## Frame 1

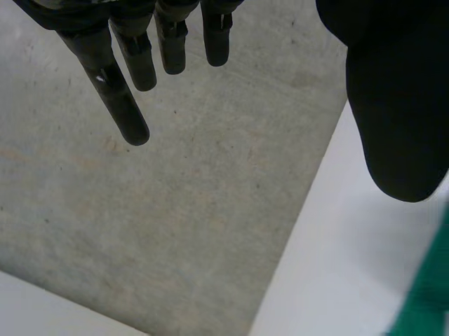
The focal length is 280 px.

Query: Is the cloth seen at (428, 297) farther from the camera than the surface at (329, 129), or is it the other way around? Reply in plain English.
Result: The surface at (329, 129), it's more distant.
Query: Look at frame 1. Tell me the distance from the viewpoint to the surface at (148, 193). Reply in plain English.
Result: I'd say 56.1 cm.
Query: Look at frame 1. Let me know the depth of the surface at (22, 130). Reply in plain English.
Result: Roughly 55.7 cm.
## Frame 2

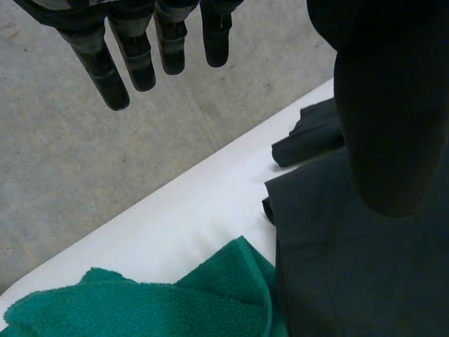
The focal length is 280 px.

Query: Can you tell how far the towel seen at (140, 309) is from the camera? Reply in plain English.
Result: Roughly 22.6 cm from the viewpoint.
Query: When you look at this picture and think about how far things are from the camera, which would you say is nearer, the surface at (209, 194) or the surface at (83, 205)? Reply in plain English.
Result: The surface at (209, 194), I think.
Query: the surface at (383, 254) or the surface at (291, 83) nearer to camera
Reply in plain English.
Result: Looks like the surface at (383, 254).
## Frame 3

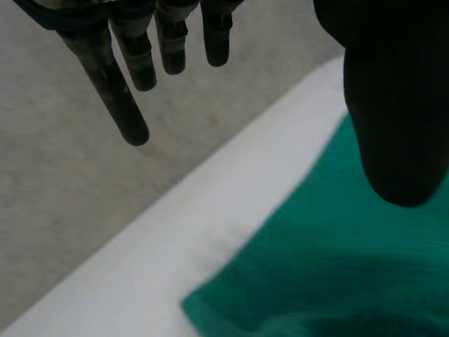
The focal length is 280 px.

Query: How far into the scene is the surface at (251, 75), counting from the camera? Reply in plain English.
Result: 76.9 cm.
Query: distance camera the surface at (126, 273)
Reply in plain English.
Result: It's about 42.3 cm away.
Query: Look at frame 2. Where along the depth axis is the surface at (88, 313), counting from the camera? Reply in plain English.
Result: 22.8 cm or so.
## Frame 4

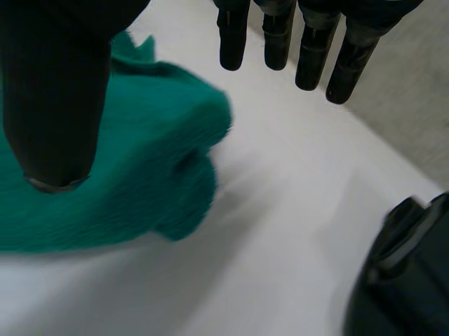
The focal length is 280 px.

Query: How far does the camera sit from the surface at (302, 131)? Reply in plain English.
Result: About 45.3 cm from the camera.
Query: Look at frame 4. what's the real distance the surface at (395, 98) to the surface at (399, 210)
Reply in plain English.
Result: Roughly 34.0 cm.
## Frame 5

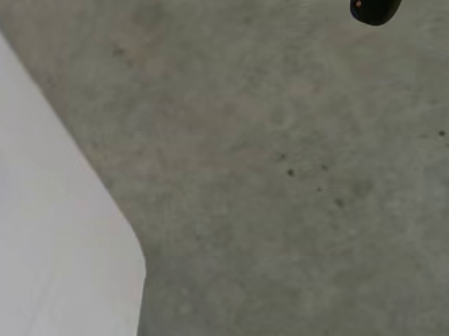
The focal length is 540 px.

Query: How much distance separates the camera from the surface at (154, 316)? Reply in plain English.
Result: It's about 74.2 cm away.
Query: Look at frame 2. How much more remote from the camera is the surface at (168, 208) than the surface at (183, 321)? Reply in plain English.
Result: by 31.5 cm
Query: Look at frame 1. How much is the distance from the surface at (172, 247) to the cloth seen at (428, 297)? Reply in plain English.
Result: That's roughly 44.6 cm.
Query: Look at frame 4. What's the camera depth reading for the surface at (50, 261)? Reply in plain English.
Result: About 17.1 cm.
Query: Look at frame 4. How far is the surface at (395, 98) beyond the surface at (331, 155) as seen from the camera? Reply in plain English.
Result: My estimate is 14.7 cm.
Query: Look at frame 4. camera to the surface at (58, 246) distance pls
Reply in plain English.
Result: About 17.7 cm.
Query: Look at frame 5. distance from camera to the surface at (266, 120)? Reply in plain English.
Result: Close to 64.4 cm.
